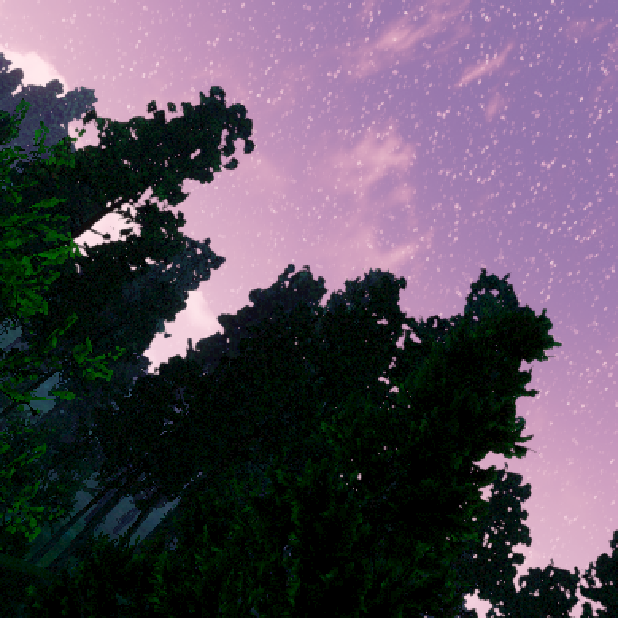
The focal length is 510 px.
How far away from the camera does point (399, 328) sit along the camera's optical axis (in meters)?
57.2

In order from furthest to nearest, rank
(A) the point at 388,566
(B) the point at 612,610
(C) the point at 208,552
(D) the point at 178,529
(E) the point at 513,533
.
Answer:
(E) the point at 513,533
(B) the point at 612,610
(D) the point at 178,529
(A) the point at 388,566
(C) the point at 208,552

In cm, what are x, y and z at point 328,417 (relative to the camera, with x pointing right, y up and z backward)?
(236, -1099, -5354)

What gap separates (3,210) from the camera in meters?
72.8

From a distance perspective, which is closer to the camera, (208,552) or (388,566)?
(208,552)

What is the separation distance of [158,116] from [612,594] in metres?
77.7

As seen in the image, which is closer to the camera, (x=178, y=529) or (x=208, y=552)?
(x=208, y=552)

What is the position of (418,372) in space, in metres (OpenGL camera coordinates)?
(3.85, -2.13, -17.23)

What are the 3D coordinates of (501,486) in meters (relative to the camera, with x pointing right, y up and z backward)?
(24.65, -22.37, -63.24)

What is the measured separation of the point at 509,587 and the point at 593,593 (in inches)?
343

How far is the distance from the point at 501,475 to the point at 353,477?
5922 cm

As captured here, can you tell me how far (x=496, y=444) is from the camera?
49.0 feet

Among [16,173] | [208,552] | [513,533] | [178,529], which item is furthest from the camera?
[16,173]

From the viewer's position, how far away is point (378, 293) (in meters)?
59.2

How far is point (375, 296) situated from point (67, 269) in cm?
3975

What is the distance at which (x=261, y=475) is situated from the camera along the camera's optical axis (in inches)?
2996

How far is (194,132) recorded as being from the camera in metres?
71.5

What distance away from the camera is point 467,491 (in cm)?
1341

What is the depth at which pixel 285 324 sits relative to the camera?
214 feet

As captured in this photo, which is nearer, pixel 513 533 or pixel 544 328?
pixel 544 328

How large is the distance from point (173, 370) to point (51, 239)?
189 feet

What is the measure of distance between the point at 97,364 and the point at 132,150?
60.2m

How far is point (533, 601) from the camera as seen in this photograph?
58222mm
